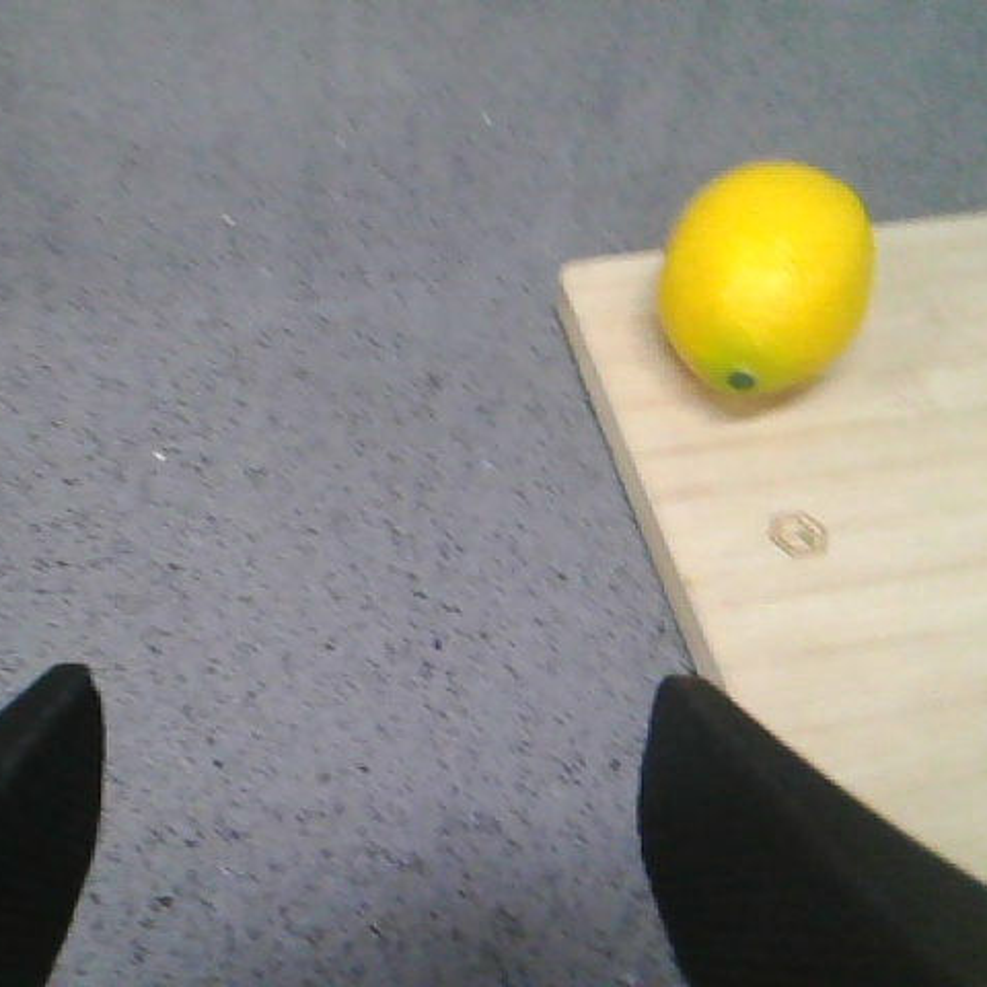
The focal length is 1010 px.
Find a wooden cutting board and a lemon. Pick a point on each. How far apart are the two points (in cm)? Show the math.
Wooden cutting board: pixel (839, 529), depth ~ 31.5 cm
Lemon: pixel (765, 276), depth ~ 30.7 cm
Offset in the image plane ~ 8.1 cm
Depth offset = 31.5 - 30.7 = 0.8 cm
Total distance = sqrt(offset in the image plane**2 + depth offset**2) = sqrt(8.1**2 + 0.8**2) = 8.1 cm
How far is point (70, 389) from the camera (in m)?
0.378
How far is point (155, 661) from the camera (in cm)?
30.9
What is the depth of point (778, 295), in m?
0.305
